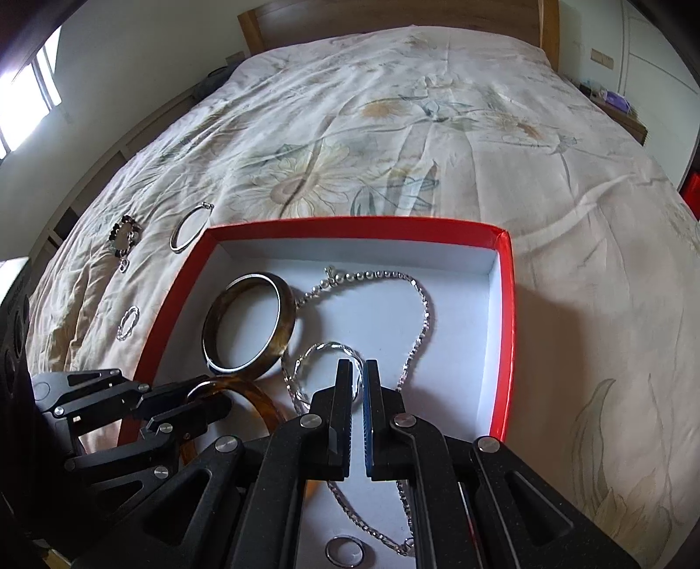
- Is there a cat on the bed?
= No, there isn't.
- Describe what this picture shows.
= A black gripper reaches over an open box of jewelry resting on a bed, with a few more pieces lying on the cover beside it.
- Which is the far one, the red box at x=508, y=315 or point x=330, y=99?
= point x=330, y=99
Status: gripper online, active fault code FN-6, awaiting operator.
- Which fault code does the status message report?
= FN-6
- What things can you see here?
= There is a bed with a floral cover, a red-edged box, bangles, bracelets, a beaded chain, a ring and a black gripper.
